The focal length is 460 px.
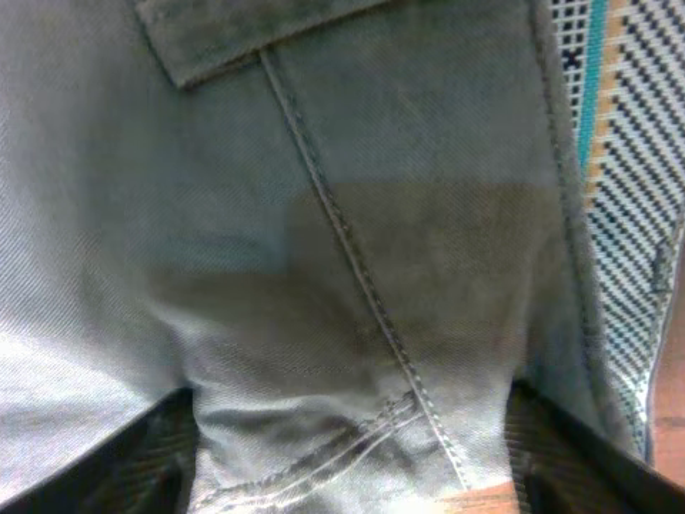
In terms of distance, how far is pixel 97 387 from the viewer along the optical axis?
9.4cm

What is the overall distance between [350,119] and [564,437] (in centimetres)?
6.0

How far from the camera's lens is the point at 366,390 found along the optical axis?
94 millimetres

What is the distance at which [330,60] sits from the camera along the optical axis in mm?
66

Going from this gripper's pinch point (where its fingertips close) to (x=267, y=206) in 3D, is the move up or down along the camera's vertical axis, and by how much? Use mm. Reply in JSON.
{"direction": "up", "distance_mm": 43}

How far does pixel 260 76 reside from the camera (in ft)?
0.22

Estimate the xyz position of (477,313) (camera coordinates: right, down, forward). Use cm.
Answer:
(2.5, 1.0, 8.5)

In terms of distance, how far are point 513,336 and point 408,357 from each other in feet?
0.07

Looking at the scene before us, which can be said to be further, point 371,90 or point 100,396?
point 100,396

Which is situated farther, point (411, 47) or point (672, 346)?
point (672, 346)

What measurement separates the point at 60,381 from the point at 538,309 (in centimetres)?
9.5

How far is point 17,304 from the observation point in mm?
81

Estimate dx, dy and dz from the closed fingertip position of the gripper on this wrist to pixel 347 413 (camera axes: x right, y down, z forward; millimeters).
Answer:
(0, -2, 2)

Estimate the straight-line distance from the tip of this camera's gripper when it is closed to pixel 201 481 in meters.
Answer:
0.04

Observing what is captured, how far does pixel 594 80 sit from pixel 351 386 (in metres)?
0.07

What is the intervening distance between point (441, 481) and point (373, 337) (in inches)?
1.79

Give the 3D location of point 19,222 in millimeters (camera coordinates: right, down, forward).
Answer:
(-52, -6, 75)

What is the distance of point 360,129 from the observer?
7.0 centimetres

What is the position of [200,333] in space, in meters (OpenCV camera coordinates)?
(-0.026, 0.014, 0.085)

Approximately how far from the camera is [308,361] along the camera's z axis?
0.294 ft

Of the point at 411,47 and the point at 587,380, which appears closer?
the point at 411,47

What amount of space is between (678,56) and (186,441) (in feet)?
0.34

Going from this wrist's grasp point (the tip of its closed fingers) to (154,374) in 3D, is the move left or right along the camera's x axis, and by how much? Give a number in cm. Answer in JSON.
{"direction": "left", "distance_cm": 3.8}

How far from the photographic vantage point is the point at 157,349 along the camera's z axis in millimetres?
88

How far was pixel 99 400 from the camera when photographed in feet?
0.32
